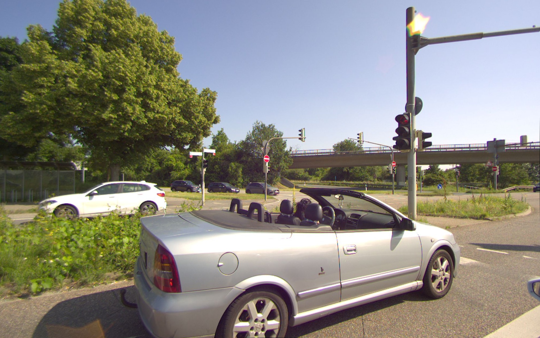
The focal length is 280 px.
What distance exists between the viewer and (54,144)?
29.7 metres

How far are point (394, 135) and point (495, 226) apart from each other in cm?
379

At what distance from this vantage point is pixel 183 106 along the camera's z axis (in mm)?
19075

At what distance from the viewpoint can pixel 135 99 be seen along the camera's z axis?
16.7 meters

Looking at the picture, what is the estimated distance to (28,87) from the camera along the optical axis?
55.5 feet

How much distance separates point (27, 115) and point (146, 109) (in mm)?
7329

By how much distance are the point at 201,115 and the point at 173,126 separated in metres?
2.21

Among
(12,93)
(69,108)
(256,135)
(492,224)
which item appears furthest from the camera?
(256,135)

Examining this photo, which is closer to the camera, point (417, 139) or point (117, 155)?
point (417, 139)

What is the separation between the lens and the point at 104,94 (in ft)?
52.0

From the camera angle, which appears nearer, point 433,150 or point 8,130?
point 8,130

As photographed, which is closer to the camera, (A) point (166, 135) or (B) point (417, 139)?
(B) point (417, 139)

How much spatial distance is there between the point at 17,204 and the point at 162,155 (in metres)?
45.2

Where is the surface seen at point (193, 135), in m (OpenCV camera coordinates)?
(-6.65, -2.83, 23.31)

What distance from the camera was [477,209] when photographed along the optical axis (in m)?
9.87

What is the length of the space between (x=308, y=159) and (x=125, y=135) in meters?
42.2

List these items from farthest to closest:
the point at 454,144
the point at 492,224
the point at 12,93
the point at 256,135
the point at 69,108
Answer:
the point at 454,144, the point at 256,135, the point at 12,93, the point at 69,108, the point at 492,224

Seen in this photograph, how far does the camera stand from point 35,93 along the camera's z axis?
16.1 m

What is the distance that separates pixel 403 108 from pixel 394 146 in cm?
126

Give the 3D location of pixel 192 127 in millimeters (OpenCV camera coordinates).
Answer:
(-6047, -3180, 20998)

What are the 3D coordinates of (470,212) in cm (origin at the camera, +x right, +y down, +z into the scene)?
(722, 146, 1007)

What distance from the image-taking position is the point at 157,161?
189 feet

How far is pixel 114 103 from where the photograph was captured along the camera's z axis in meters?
16.7
